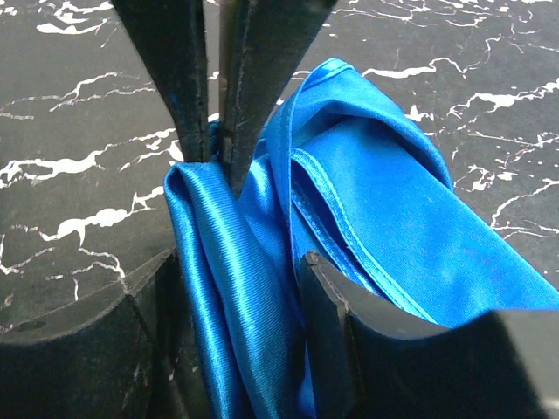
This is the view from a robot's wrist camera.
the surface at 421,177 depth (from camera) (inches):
7.0
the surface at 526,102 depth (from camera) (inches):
10.5
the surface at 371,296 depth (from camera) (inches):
3.8
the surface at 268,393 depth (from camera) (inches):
4.0
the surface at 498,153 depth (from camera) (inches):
9.2
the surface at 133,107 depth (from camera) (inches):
7.8
